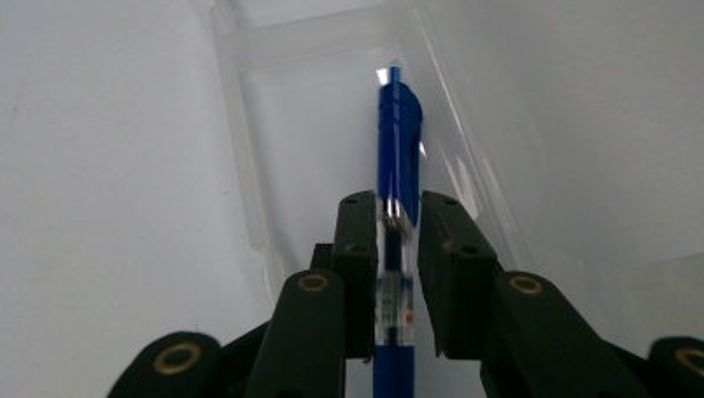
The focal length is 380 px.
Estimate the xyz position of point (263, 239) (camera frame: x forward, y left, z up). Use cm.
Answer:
(13.0, 3.0, -1.4)

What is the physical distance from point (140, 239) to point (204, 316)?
35mm

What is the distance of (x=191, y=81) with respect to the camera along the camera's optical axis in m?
0.147

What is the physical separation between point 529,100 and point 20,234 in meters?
0.189

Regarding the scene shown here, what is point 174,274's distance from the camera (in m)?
0.126

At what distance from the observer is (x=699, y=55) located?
0.509 ft

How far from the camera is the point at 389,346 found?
8.6 cm

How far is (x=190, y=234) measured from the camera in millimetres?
130

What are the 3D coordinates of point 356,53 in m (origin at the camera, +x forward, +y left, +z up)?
(0.152, -0.002, 0.058)

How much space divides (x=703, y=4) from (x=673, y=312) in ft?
0.449

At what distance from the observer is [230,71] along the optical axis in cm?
14.9

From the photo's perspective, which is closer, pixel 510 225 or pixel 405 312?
pixel 405 312

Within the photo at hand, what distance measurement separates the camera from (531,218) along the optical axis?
0.438ft

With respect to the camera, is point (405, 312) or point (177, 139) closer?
point (405, 312)

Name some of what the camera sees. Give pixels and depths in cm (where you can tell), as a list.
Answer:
- blue plastic click pen (396,151): 10.7 cm
- clear plastic pencil case (251,184)

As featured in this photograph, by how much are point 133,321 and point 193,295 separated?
0.77 inches

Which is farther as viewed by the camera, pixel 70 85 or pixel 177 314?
pixel 70 85

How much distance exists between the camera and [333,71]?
14.9cm
